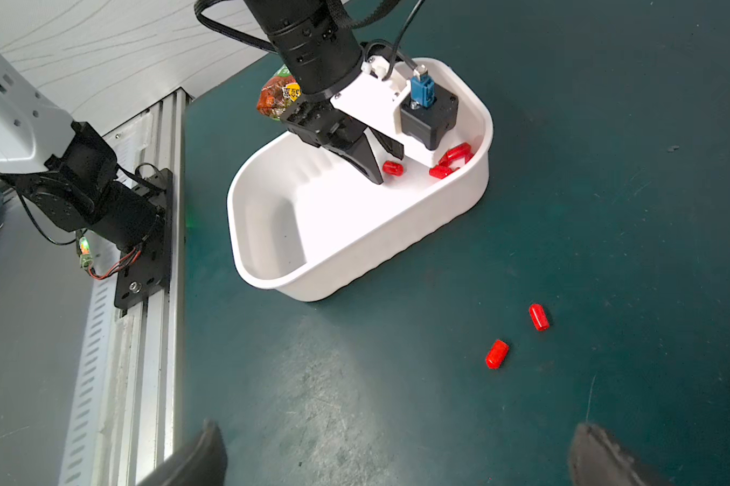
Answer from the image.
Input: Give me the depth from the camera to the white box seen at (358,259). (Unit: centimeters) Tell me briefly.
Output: Roughly 31.8 centimeters.
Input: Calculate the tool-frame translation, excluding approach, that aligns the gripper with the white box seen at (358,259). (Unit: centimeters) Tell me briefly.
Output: Go 3.0 centimeters to the left and 6.5 centimeters down.
